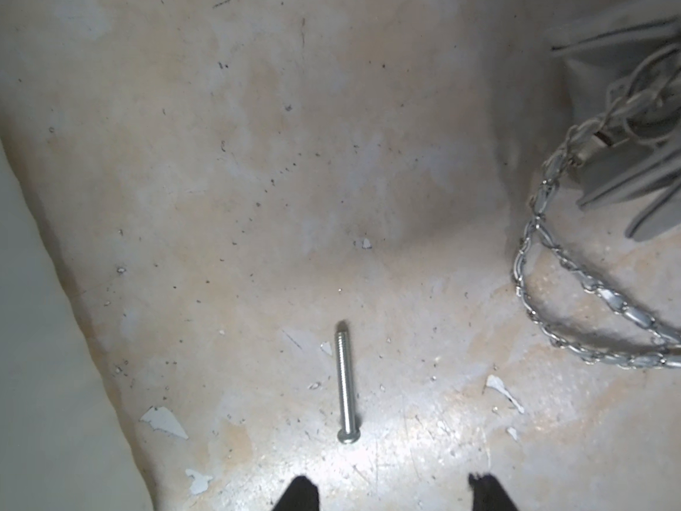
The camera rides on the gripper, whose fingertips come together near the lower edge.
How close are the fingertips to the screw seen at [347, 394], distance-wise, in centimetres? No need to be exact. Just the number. 7
